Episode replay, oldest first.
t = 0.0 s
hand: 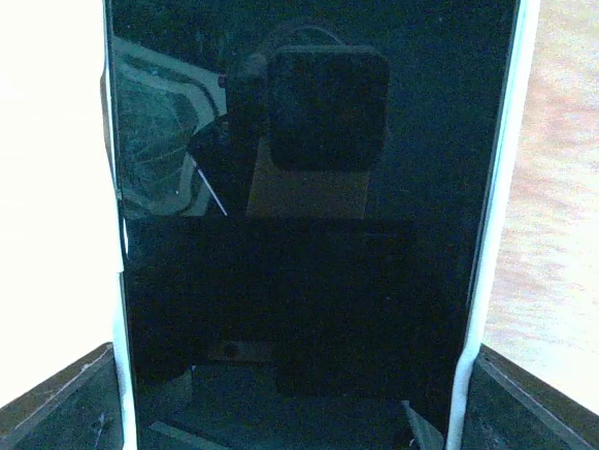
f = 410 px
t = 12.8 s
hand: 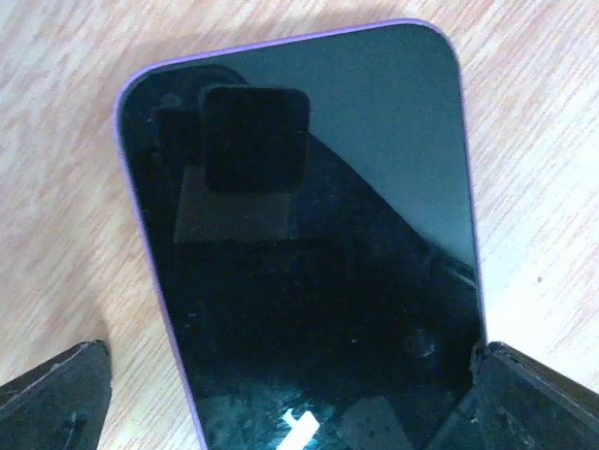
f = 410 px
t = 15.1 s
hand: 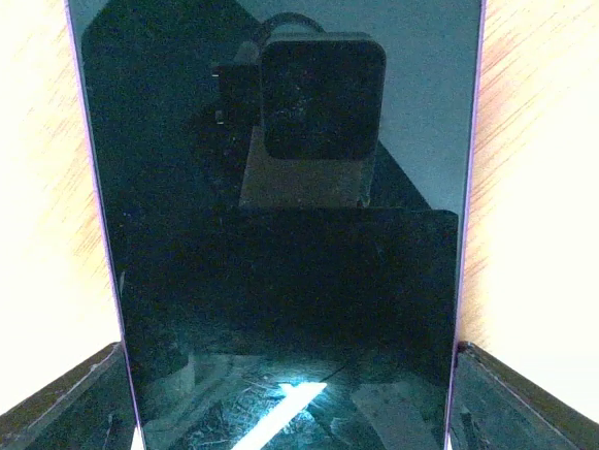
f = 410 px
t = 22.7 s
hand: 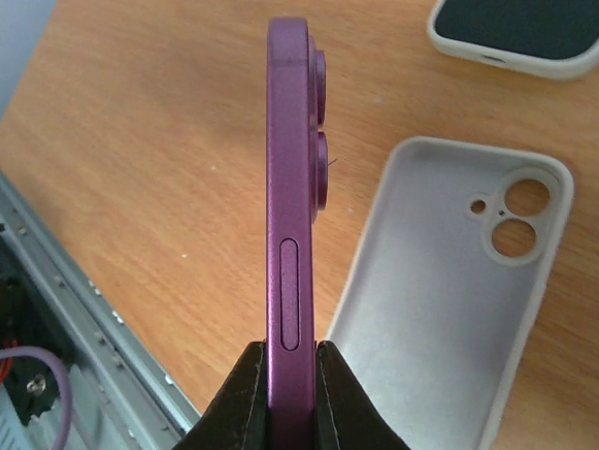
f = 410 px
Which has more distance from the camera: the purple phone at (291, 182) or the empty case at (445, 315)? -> the empty case
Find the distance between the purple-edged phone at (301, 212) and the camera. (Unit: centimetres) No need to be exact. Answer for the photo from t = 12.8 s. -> ~9 cm
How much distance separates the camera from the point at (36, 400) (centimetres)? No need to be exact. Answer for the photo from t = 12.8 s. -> ~7 cm
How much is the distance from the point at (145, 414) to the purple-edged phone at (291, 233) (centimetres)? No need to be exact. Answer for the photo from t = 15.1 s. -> ~5 cm
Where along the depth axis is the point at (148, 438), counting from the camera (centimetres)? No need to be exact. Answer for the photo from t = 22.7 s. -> ~25 cm
